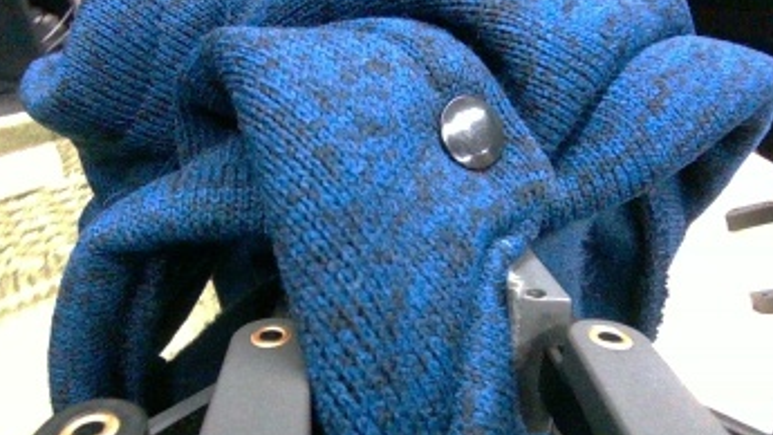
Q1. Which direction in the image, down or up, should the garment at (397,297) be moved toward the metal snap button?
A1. up

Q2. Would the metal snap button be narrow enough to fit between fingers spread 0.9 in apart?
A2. yes

